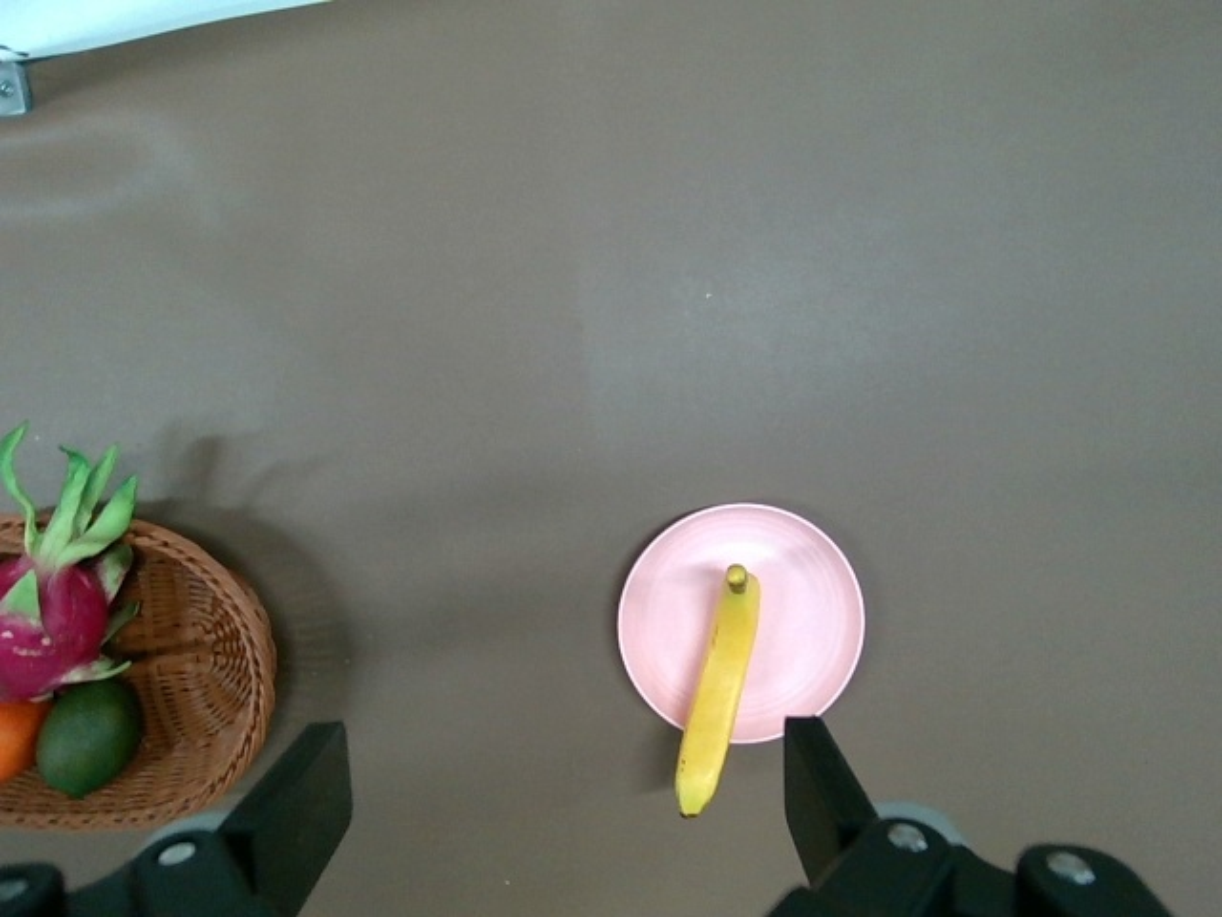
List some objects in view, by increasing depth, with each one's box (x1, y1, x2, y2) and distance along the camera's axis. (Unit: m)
- dragon fruit: [0, 424, 137, 701]; 0.506 m
- green avocado: [36, 680, 143, 799]; 0.542 m
- yellow banana: [676, 564, 760, 818]; 0.557 m
- brown wicker basket: [0, 520, 275, 831]; 0.595 m
- pink plate: [619, 504, 865, 743]; 0.608 m

